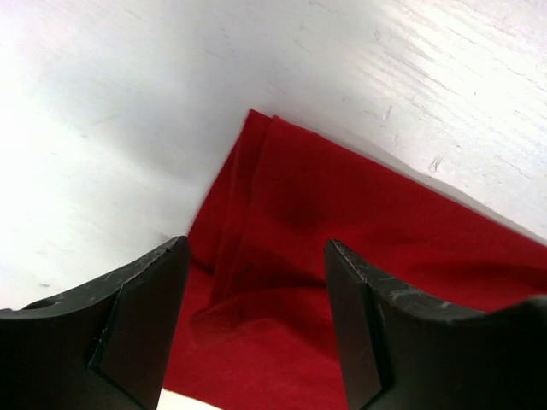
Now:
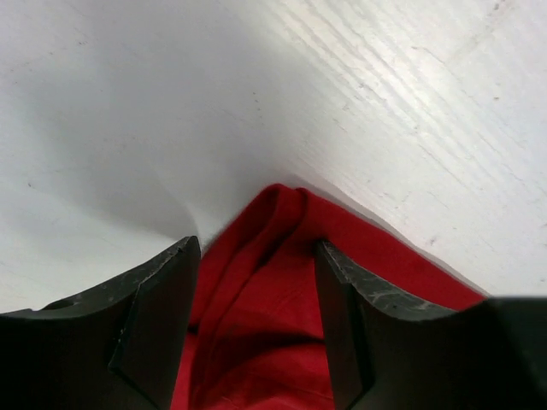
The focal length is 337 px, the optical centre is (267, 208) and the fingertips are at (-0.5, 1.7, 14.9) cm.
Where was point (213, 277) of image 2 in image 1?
[219, 212]
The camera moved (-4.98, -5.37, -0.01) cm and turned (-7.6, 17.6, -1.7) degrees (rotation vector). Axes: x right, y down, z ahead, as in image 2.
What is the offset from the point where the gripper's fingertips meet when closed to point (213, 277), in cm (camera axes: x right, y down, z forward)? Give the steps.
In image 1: (219, 212)
Lens distortion: small
Without the rotation = (219, 212) rotated by (7.6, -17.6, 1.7) degrees = (104, 162)
Disparity in y = 162 - 277 = -115 px
Pixels from centre = 162 - 208 = -46 px
Depth = (focal length * move down - pixels from centre * move ahead) / disparity = (337 * (-5.37) - (-46) * (-0.01)) / (-115) = (-1809.69 - 0.46) / (-115) = -1810.15 / (-115) = 15.7 cm
Right of the camera = (x - centre x) * depth / focal length = (213 - 267) * 15.7 / 337 = -2.5 cm
Down from the camera = (y - centre y) * depth / focal length = (277 - 208) * 15.7 / 337 = 3.2 cm
Offset = (right, down, depth) - fingertips = (-2.5, 3.2, 15.7) - (-0.5, 1.7, 14.9) = (-2.0, 1.5, 0.8) cm
Between the fingers? maybe
